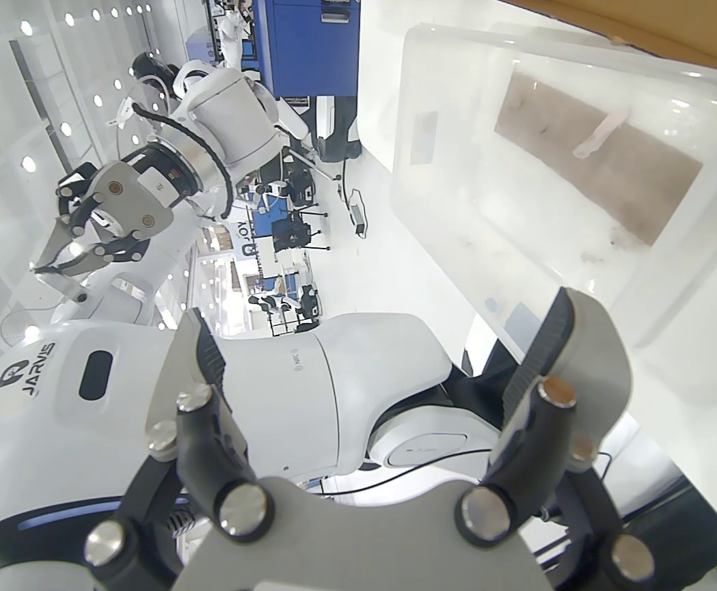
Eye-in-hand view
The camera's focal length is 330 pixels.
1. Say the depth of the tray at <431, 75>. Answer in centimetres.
34.3 centimetres
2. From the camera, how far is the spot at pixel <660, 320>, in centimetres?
23.2 centimetres
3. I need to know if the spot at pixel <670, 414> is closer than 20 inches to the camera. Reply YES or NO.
YES
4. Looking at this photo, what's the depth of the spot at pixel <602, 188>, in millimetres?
255 millimetres
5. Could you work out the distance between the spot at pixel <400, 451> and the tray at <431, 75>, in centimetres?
48.3 centimetres
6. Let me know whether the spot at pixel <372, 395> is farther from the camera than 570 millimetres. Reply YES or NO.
NO
